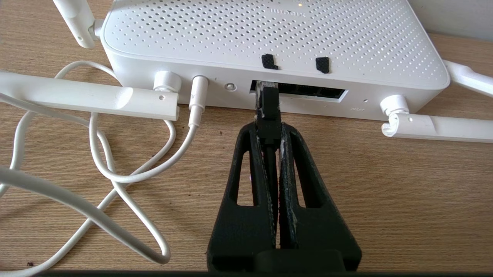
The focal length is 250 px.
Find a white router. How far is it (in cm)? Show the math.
Location: (346, 54)
Edges: (105, 51), (473, 72)
Span in the image = √((473 − 105)² + (72 − 51)²) = 369 px
Real span ≈ 21.3 cm
Depth = focal length × real span / span in the image = 250 × 21.3 / 369 = 14.4 cm
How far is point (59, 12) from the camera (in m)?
0.175
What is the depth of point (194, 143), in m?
0.139
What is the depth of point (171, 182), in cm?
12.7
